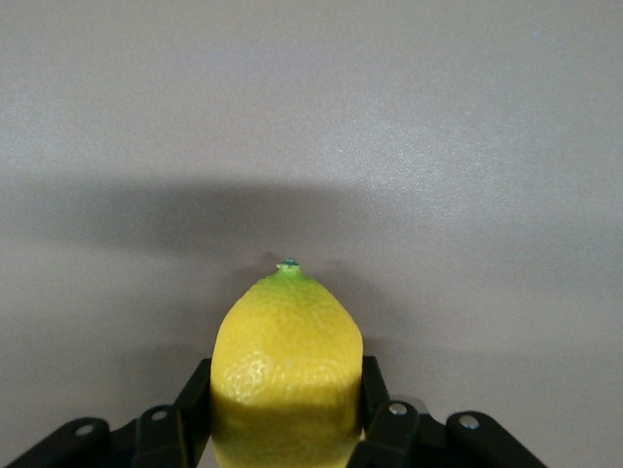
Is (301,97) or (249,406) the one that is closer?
(249,406)

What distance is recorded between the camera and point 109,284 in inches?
6.79

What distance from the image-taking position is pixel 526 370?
0.173 meters

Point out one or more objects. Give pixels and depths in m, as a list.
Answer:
- lemon [287,376]: 0.119 m

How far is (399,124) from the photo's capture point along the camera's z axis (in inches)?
6.36

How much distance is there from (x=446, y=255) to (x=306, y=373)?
85 mm

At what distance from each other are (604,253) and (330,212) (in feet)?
0.406

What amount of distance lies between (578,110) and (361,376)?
0.471 ft

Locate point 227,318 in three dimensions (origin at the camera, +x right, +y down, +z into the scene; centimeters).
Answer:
(-3.3, 3.1, 14.2)

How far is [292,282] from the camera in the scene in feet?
0.467

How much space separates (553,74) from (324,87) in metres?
0.097

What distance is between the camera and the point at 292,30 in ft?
0.518

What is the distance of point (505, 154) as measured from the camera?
162 millimetres

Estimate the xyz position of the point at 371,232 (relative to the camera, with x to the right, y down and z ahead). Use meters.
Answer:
(0.026, -0.001, 0.167)

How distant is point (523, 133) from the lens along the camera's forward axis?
16.1 cm

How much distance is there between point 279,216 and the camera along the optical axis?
167 mm

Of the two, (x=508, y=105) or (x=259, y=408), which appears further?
(x=508, y=105)

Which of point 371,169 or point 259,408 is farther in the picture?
point 371,169
